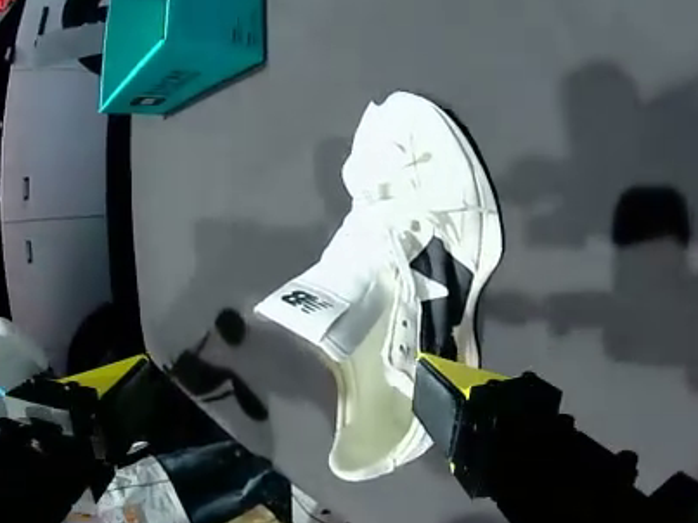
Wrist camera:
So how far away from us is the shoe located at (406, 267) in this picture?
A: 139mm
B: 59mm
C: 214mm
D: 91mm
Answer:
C: 214mm
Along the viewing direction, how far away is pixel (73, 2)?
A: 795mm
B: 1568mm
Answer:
B: 1568mm
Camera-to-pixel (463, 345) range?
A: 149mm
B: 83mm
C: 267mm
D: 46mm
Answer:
C: 267mm
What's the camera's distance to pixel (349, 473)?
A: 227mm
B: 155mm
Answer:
A: 227mm
